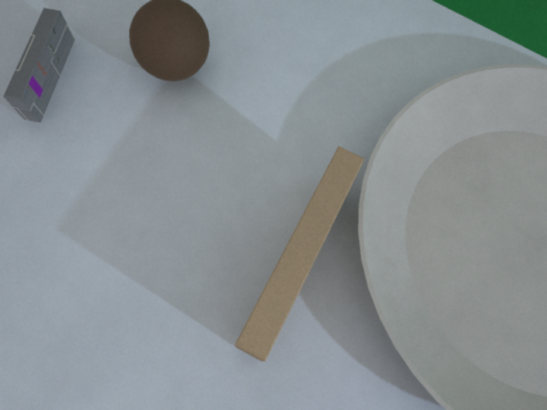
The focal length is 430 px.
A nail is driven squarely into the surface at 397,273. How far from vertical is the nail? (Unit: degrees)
33
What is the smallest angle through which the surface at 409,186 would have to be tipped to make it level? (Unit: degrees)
32
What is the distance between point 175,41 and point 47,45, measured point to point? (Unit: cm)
9.6
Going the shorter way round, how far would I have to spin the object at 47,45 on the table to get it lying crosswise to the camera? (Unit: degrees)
80
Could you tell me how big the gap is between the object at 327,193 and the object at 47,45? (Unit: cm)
20.2
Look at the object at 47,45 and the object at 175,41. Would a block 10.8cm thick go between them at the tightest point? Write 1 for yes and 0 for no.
0
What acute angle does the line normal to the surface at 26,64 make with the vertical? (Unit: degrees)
0
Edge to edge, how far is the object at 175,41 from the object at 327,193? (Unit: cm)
12.0
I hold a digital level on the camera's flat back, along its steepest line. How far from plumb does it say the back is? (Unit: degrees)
70
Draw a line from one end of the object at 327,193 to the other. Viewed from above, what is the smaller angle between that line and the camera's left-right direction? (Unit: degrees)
63
